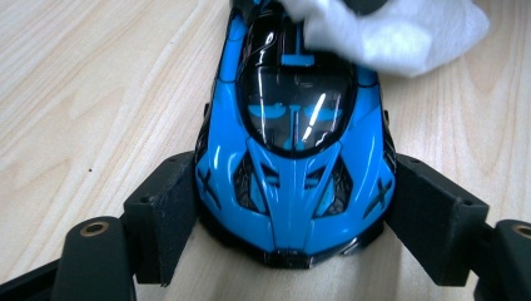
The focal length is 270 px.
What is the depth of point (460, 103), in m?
0.125
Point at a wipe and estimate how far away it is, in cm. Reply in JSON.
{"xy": [402, 40], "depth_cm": 8.5}
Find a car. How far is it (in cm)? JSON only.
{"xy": [296, 158], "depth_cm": 8.0}
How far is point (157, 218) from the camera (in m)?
0.062
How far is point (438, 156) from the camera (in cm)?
11.4
